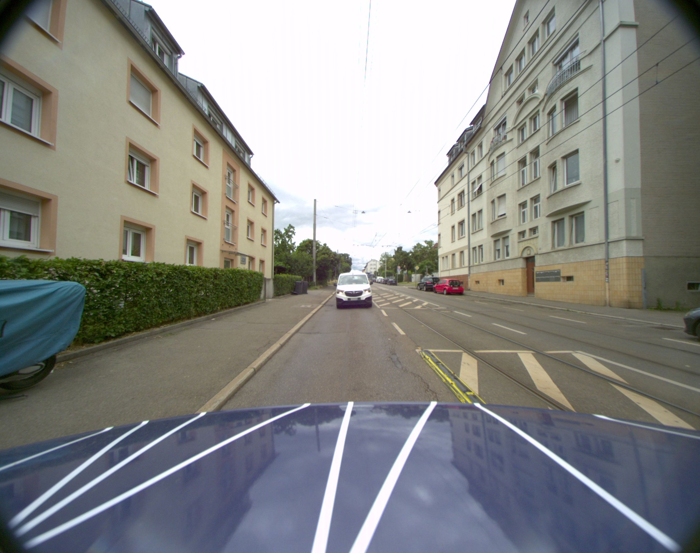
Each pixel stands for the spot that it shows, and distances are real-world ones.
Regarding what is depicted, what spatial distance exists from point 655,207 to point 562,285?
4.88 metres

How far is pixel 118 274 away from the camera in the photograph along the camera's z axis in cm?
491

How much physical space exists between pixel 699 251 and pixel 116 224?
22.8 meters

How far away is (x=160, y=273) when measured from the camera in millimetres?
5990

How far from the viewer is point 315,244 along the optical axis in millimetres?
29740

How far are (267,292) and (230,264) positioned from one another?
9.16ft

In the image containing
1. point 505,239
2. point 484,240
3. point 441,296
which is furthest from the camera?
point 484,240

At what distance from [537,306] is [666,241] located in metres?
5.54

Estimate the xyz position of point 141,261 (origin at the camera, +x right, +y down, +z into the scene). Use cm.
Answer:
(-760, -65, 890)

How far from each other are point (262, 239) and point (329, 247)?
11340 millimetres

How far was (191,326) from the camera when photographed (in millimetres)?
6974

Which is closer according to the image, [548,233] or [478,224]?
[548,233]

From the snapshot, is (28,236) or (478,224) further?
(478,224)

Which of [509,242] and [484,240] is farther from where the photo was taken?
[484,240]

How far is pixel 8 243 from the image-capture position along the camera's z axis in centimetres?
566

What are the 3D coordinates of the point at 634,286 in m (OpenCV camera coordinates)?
(12.29, 0.30, 10.68)

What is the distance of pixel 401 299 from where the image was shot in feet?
53.1

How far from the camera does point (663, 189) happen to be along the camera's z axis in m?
10.8

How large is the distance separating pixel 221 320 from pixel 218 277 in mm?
1483

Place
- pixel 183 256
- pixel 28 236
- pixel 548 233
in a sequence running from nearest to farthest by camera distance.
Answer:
1. pixel 28 236
2. pixel 183 256
3. pixel 548 233

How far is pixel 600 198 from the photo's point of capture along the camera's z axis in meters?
11.8

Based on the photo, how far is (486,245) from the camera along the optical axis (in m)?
22.1

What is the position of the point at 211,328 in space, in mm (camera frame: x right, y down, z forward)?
(-4084, 1445, 7181)
